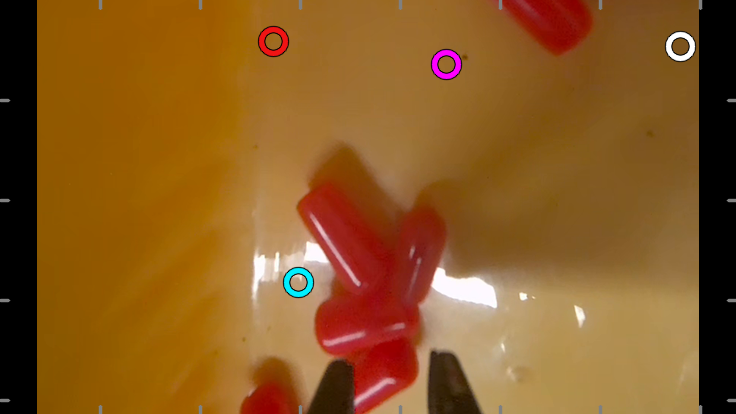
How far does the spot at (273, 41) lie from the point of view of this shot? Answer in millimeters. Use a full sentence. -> From the lens, the spot at (273, 41) is about 99 millimetres away.
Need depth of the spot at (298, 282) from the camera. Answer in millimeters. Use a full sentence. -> The depth of the spot at (298, 282) is 124 millimetres.
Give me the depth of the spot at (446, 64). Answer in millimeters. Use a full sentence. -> The distance from the camera to the spot at (446, 64) is 97 millimetres.
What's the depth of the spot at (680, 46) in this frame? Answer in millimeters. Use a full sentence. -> Along the camera's viewing axis, the spot at (680, 46) is 87 millimetres out.
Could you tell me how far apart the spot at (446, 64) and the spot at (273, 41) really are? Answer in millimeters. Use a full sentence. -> The estimated distance from the spot at (273, 41) to the spot at (446, 64) is 35 millimetres.
